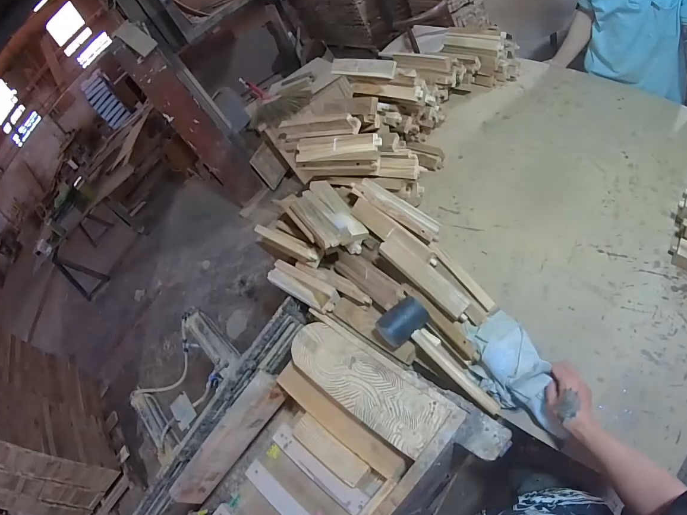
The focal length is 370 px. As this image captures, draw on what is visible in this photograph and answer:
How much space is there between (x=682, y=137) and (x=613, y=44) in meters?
0.383

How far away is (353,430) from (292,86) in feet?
6.290

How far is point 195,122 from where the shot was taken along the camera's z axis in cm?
202.7

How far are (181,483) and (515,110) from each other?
1444mm

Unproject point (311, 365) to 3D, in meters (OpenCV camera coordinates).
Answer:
(-0.073, 0.234, 0.777)

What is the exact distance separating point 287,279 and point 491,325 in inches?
19.49

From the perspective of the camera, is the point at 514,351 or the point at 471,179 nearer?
the point at 514,351

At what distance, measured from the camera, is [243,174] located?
7.867 ft

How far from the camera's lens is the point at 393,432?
2.084 feet

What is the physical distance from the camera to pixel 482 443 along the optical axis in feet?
1.831

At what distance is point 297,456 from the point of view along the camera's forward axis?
2.558 feet

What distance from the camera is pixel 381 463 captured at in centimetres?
65.9

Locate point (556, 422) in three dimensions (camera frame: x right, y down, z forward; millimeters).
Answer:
(344, 280, 487)

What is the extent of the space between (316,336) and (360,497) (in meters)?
0.378

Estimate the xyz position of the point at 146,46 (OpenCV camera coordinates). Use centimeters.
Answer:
(-106.5, -107.2, 146.7)

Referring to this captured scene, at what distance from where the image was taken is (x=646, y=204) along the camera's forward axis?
64.6 centimetres

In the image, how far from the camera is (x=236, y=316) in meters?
2.152

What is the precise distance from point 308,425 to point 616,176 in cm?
97.3

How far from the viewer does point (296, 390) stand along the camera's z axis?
2.665ft
